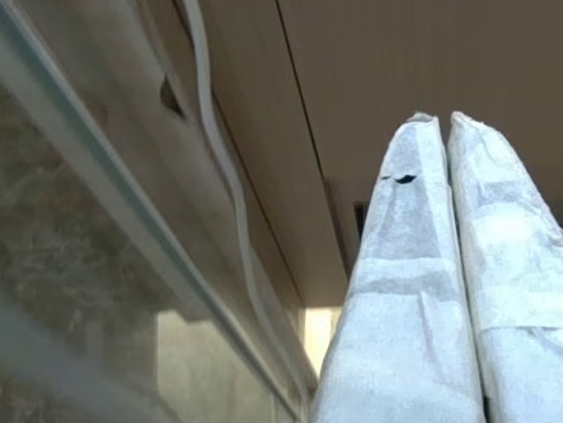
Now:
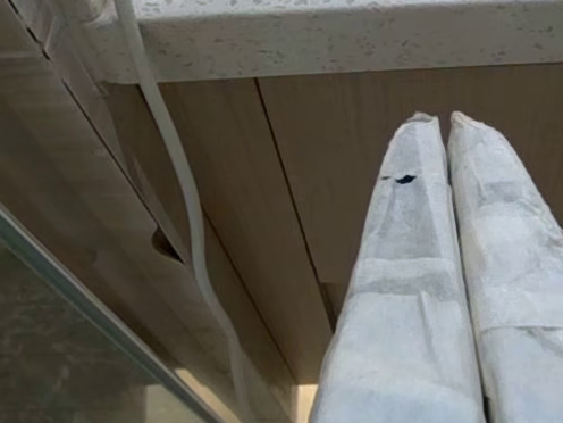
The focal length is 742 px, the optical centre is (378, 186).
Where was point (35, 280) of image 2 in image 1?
[50, 106]
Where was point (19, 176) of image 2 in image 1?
out of view
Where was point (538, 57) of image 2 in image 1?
out of view
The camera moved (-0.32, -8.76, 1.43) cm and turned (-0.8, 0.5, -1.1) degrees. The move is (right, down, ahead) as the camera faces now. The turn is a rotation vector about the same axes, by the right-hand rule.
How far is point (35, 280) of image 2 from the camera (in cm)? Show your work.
Match in image 1: (50, 106)
Lens distortion: small
With the camera's turn undone = (50, 106) rotated by (0.8, -0.5, 1.1) degrees = (43, 89)
Shift in y = 89 - 280 = -191 px
Pixels from centre = 89 - 186 = -97 px
Depth = (focal length * move down - pixels from centre * move ahead) / shift = (742 * (-8.76) - (-97) * 1.43) / (-191) = (-6499.92 - (-138.71)) / (-191) = -6361.21 / (-191) = 33.3 cm
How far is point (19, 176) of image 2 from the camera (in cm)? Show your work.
Match in image 1: out of view, so can't triangulate
Estimated depth: about 30.7 cm
